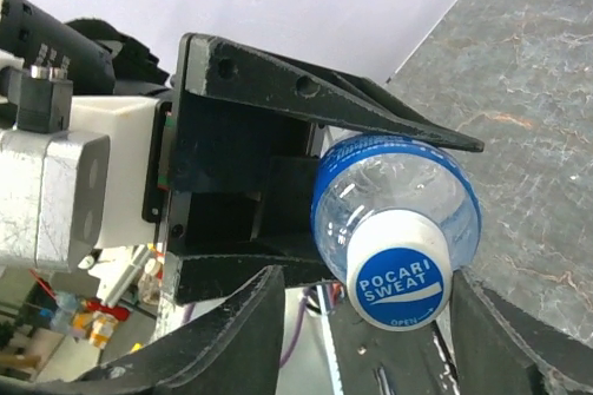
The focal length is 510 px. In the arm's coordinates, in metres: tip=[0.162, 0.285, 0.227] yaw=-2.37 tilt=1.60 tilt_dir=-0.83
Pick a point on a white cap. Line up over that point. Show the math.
White cap: pixel (397, 245)
Where the gripper would land: (366, 274)
Offset right in the image ≈ 0.018 m
Offset up in the image ≈ -0.004 m
Image right, in the arm's axes = (cos(yaw), sin(yaw)) = (cos(-2.37), sin(-2.37)) = (-0.717, -0.697)
Image up, in the arm's axes = (-sin(yaw), cos(yaw)) = (0.697, -0.717)
Move = offset right × image right + offset up × image up = 0.018 × (-0.717, -0.697) + (-0.004) × (0.697, -0.717) = (-0.016, -0.010) m
Target = tip + move = (0.162, 0.285) + (-0.016, -0.010) = (0.146, 0.275) m
Distance to move = √((-0.016)² + (-0.010)²) = 0.019 m
Lined up to begin with (within 0.02 m)? 0.019 < 0.02, so yes
